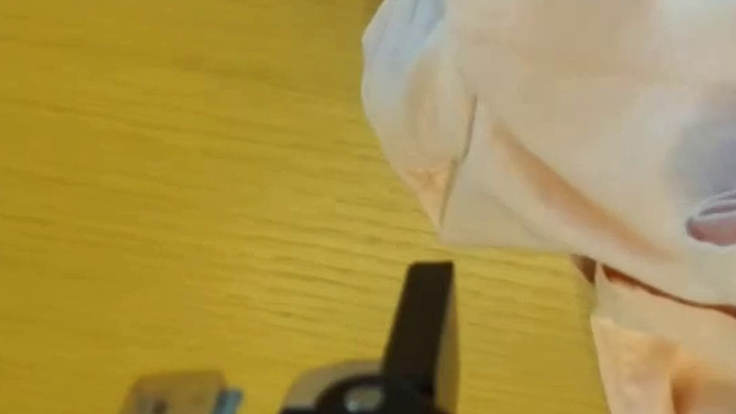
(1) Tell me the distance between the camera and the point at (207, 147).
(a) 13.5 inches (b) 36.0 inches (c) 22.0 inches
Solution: (a)
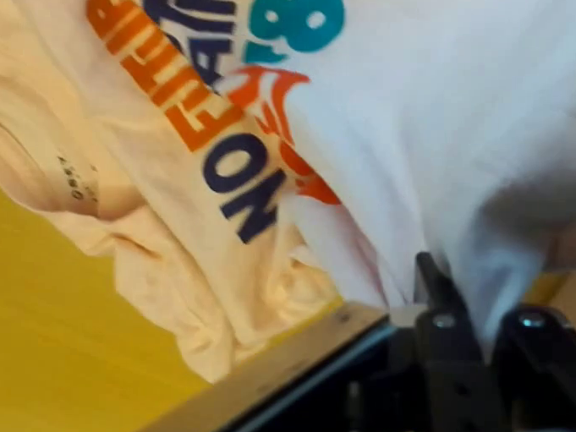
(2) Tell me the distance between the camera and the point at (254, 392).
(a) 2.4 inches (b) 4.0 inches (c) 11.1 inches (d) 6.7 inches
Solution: (b)
